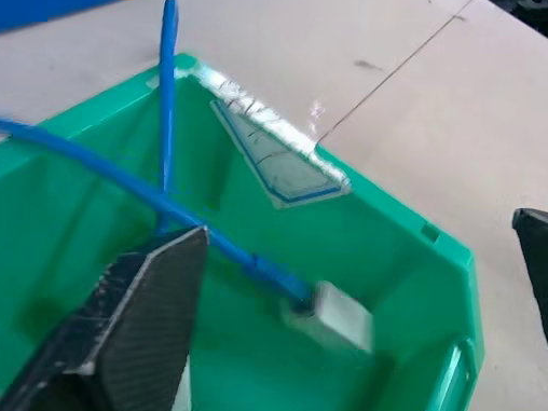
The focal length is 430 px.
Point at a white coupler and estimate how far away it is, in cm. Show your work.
Location: (341, 319)
Edges: (316, 341), (347, 294)
Span in the image = √((347 - 316)² + (341 - 294)²) = 56 px
True span ≈ 2.6 cm
Distance = focal length · true span / span in the image = 430 · 2.6 / 56 = 20.0 cm
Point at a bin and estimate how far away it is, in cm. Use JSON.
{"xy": [453, 307], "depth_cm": 16.4}
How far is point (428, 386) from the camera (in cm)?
16.5
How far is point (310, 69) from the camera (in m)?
0.34
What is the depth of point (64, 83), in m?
0.25
